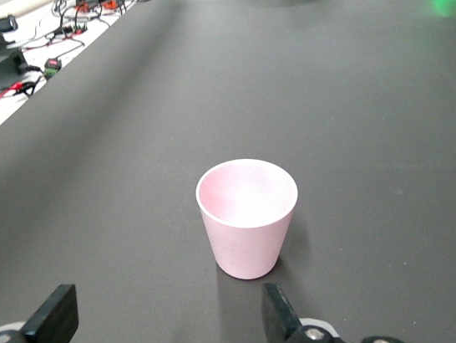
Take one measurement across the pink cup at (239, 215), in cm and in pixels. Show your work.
Actual size ≈ 9.8 cm
Edges: (222, 268), (258, 159)
Size in pixels = √((258 - 222)² + (268 - 159)²) = 115 px
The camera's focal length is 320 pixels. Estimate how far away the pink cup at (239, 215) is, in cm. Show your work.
Distance = focal length × actual size / size in pixels = 320 × 9.8 / 115 = 27.3 cm
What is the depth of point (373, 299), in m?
0.256
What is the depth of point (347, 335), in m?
0.238
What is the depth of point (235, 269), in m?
0.272
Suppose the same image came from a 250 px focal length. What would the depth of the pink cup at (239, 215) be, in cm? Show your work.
Distance = focal length × actual size / size in pixels = 250 × 9.8 / 115 = 21.3 cm
